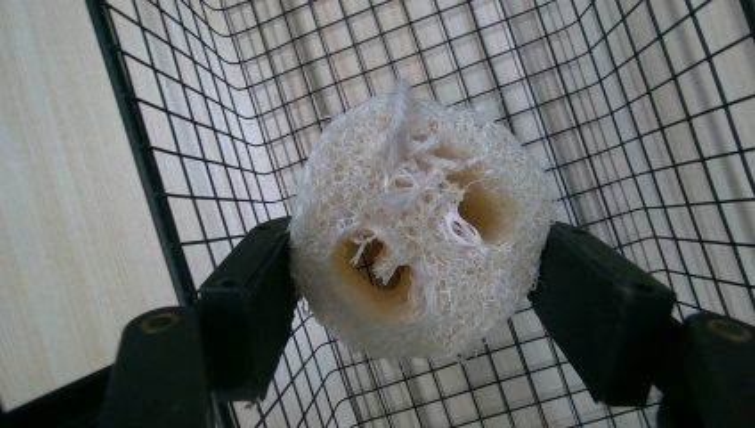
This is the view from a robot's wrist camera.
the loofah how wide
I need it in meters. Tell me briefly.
Best guess: 0.058 m.
